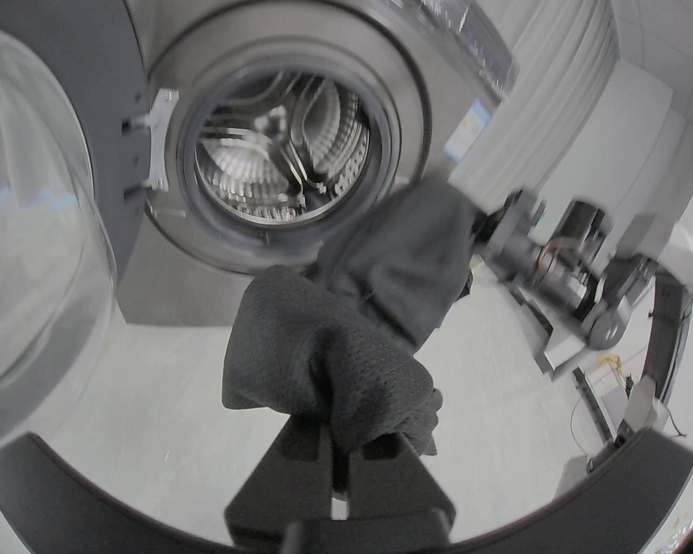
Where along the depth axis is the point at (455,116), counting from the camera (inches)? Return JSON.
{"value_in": 11.9}
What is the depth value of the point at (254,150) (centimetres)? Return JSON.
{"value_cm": 50.0}
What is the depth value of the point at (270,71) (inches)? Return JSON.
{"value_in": 7.1}
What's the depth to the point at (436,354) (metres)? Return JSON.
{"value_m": 0.912}
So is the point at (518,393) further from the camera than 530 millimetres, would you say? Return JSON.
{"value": true}
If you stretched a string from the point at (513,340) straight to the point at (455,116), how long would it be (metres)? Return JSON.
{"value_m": 1.696}
